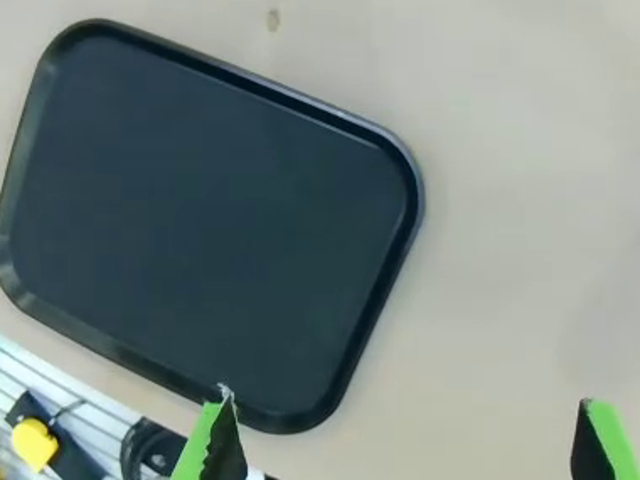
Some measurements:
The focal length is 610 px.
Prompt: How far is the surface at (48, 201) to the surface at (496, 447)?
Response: 43.8 cm.

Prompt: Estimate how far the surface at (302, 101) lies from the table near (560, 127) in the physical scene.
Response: 19.3 cm.

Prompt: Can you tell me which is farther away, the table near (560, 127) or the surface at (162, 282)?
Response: The surface at (162, 282).

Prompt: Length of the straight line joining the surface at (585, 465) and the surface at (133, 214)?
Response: 43.3 cm.

